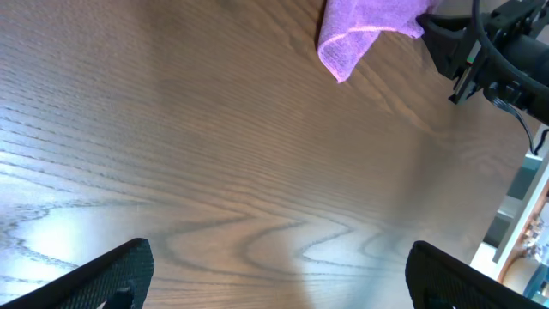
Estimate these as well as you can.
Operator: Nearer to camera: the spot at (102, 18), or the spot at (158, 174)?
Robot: spot at (102, 18)
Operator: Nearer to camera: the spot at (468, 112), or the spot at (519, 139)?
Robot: spot at (468, 112)
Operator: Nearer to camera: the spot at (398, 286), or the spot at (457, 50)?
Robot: spot at (457, 50)
